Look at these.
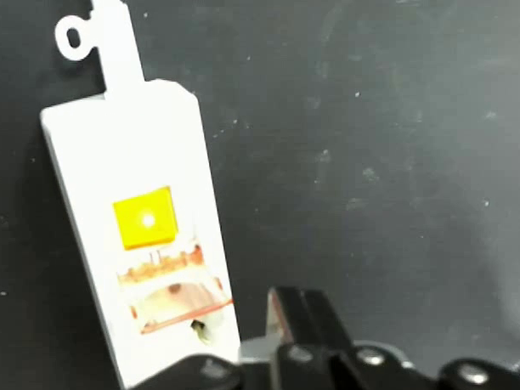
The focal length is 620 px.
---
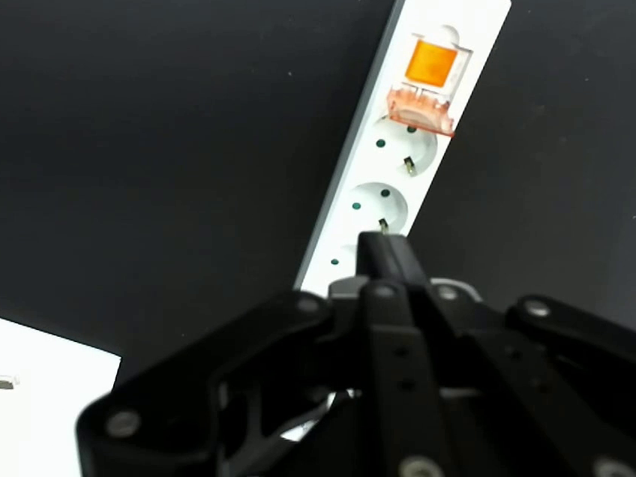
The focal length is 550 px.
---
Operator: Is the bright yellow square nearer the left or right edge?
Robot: right
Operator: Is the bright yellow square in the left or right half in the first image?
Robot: left
